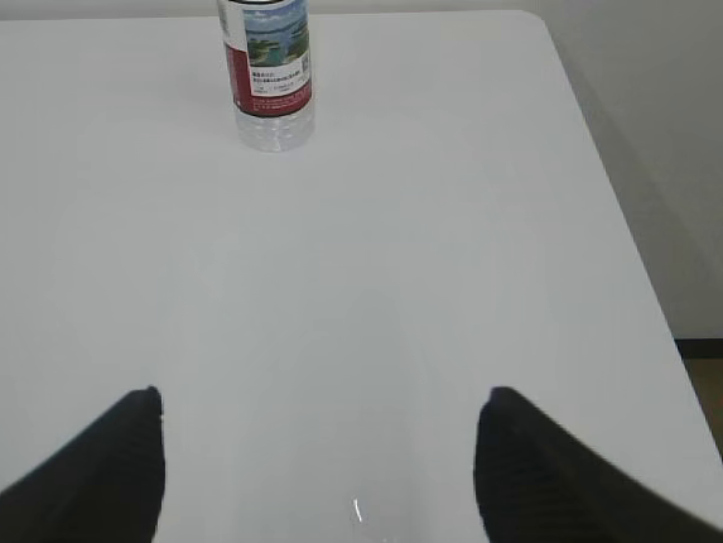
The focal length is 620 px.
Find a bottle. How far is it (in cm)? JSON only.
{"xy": [264, 30], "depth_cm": 41.5}
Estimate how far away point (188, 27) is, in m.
0.607
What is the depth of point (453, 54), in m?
0.574
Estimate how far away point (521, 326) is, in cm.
39.2
